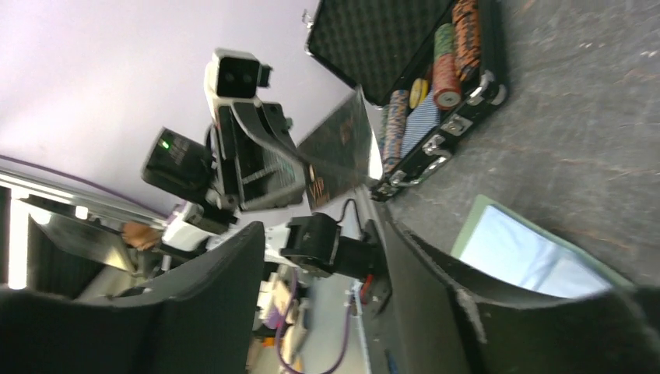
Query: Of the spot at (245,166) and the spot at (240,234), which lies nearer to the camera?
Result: spot at (240,234)
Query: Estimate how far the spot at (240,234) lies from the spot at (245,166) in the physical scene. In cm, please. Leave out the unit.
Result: 19.1
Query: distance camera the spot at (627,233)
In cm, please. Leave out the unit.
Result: 20.5
